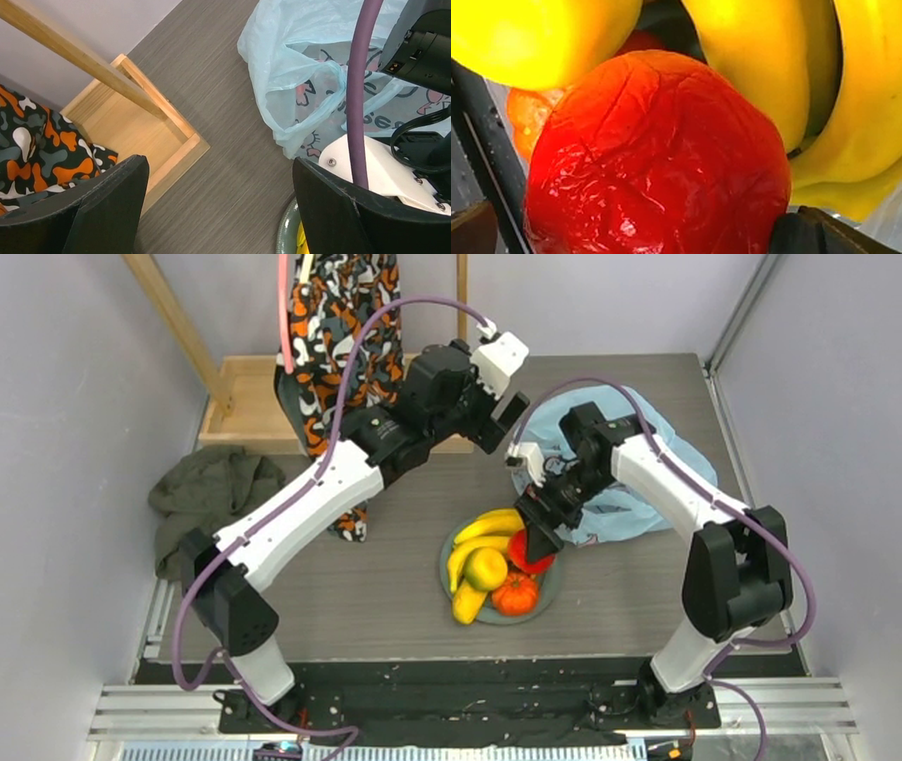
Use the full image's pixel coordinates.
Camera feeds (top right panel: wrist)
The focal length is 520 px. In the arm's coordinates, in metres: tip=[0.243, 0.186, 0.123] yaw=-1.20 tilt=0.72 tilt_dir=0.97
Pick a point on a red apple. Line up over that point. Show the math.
Red apple: pixel (655, 185)
Going straight down, the gripper lands at: (641, 220)
Gap right in the picture ~ 0.011 m
Gap up in the picture ~ 0.018 m
Picture right, in the arm's axes = (cos(yaw), sin(yaw)) = (cos(-1.20), sin(-1.20)) = (0.362, -0.932)
Picture up, in the arm's axes = (-sin(yaw), cos(yaw)) = (0.932, 0.362)
Move = gap right * picture right + gap up * picture up = 0.011 * (0.362, -0.932) + 0.018 * (0.932, 0.362) = (0.021, -0.004) m
New position = tip + move = (0.243, 0.186) + (0.021, -0.004) = (0.264, 0.182) m
Distance to move = sqrt(0.021**2 + (-0.004)**2) = 0.021 m
Lined up to begin with (within 0.02 m)? 0.021 >= 0.02, so no
